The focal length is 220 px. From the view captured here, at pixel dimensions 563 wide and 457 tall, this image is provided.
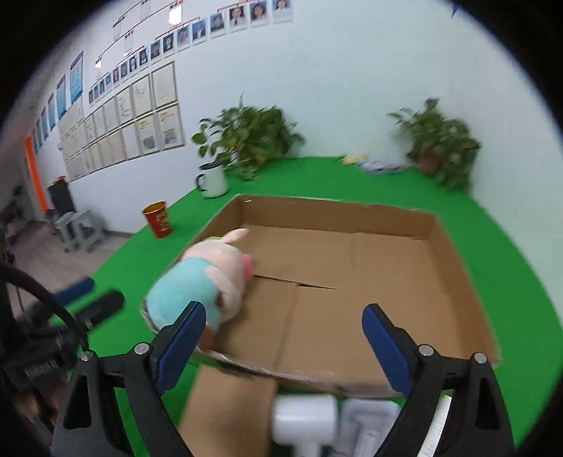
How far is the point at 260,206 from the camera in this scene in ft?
1.589

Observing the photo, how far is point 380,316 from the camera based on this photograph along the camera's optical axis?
0.305ft

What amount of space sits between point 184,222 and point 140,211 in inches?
60.68

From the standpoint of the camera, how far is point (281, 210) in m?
0.476

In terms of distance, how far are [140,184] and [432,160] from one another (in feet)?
6.760

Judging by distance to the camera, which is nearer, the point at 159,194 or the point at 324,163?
the point at 324,163

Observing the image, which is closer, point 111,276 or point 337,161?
point 111,276

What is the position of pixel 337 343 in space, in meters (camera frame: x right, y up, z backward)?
(0.070, -0.132, -0.253)

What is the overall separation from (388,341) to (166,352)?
91mm

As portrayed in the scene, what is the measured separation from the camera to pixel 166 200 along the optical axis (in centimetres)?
153.9

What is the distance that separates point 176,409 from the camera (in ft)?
0.590

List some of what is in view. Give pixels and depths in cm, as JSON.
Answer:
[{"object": "shallow open brown cardboard box", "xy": [447, 316], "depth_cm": 24.8}]

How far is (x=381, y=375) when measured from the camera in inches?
8.08

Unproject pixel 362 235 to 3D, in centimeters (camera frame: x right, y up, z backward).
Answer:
(17.1, 1.5, -44.5)

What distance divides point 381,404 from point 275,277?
0.836 feet

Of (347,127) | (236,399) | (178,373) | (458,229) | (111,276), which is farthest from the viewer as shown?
(347,127)

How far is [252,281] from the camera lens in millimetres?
356

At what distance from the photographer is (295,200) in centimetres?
45.5
